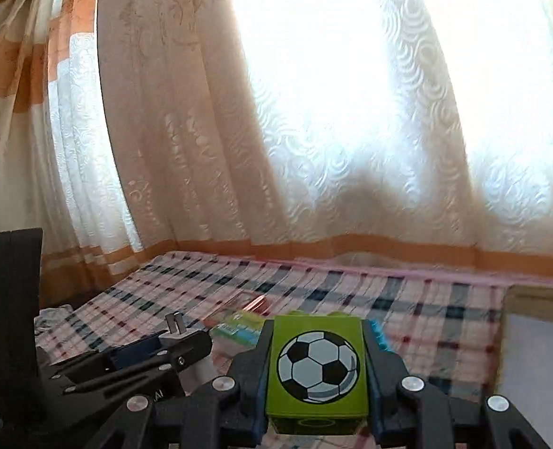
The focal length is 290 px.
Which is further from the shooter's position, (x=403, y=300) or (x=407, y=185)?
(x=407, y=185)

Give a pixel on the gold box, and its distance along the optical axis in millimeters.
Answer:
(515, 306), 193 millimeters

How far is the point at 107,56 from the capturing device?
51.6 centimetres

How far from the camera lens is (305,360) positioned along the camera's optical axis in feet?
0.279

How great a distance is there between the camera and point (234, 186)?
1.553 ft

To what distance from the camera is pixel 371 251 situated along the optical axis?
0.413 m

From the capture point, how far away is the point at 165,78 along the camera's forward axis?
0.472m

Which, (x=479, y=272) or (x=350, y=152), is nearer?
(x=479, y=272)

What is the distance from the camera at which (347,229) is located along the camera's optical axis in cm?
43.0

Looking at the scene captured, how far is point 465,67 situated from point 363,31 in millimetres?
128

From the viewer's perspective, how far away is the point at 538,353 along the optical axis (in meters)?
0.152

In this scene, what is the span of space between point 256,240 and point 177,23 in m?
0.432

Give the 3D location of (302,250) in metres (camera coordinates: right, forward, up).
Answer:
(0.040, 0.455, -0.040)

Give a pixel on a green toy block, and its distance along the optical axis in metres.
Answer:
(317, 377), 0.080 metres

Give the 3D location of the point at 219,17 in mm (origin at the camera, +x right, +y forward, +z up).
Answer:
(-97, 354, 315)

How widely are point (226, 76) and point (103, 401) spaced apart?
1.365ft

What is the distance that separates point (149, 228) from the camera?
659 millimetres

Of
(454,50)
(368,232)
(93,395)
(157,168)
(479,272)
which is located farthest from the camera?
(157,168)

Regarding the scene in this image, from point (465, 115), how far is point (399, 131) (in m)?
0.083
